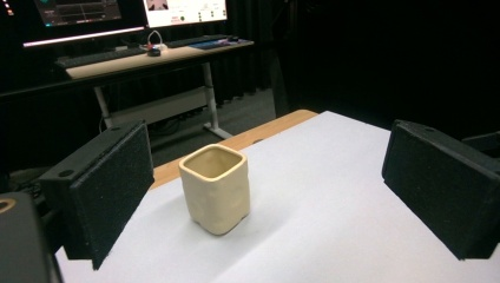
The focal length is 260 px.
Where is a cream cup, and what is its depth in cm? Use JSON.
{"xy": [214, 190], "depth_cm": 33.7}
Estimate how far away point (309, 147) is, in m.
0.595
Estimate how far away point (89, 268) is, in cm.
35.0
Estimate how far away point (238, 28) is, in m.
2.573
